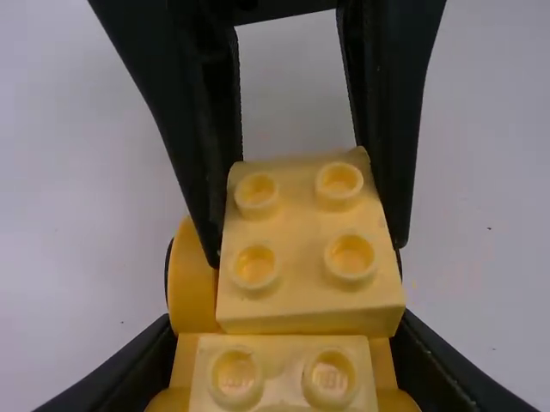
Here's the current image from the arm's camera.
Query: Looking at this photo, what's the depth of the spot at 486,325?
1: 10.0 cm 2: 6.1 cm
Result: 1: 10.0 cm
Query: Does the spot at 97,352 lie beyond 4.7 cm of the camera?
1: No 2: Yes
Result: 2: Yes
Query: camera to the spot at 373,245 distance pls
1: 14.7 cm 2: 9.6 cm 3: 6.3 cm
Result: 3: 6.3 cm
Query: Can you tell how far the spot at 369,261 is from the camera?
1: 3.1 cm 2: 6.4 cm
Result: 2: 6.4 cm
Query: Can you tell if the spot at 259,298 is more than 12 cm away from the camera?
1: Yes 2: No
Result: 2: No
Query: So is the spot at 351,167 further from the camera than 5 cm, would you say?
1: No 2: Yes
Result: 2: Yes
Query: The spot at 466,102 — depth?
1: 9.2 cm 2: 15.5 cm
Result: 2: 15.5 cm
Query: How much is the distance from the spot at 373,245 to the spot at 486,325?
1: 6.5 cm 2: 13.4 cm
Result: 1: 6.5 cm
